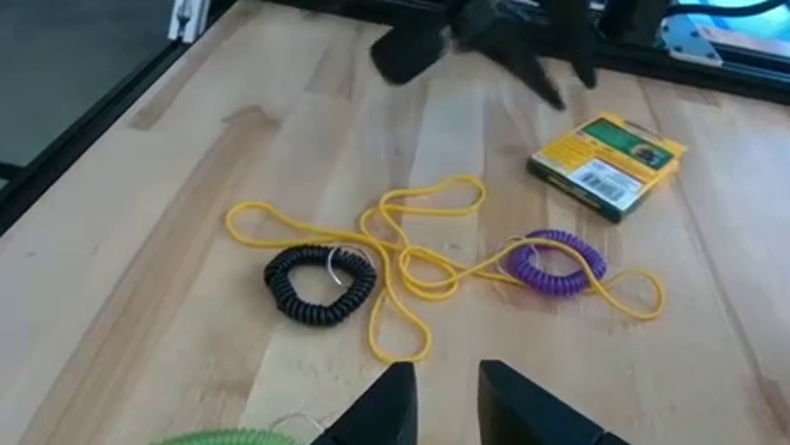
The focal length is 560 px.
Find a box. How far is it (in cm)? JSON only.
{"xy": [608, 159], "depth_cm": 37.7}
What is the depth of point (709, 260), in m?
0.331
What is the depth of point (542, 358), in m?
0.260
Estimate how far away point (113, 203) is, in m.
0.290
